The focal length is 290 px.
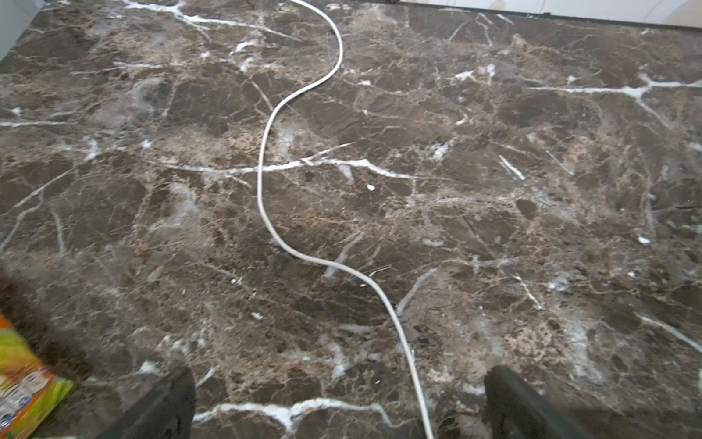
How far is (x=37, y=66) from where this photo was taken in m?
0.265

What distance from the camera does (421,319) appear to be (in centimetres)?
19.7

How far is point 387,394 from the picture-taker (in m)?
0.179

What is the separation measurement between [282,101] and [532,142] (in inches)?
8.75

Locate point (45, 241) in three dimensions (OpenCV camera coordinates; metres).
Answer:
(-0.219, 0.015, 0.202)

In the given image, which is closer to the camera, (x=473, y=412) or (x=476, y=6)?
(x=473, y=412)

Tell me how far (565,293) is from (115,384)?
0.295 metres

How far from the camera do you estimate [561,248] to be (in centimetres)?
22.3

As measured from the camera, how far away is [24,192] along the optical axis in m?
0.215

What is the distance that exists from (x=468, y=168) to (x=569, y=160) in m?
0.088

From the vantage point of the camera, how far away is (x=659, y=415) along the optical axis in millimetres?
184

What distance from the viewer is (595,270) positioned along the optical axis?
0.218m

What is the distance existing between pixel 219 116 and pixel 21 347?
0.192 meters

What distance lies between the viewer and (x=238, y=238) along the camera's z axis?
21.1 cm

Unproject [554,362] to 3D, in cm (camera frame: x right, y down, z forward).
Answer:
(12.8, 8.5, 19.2)

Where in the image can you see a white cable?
(261, 155)

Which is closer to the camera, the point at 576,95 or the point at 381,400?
the point at 381,400
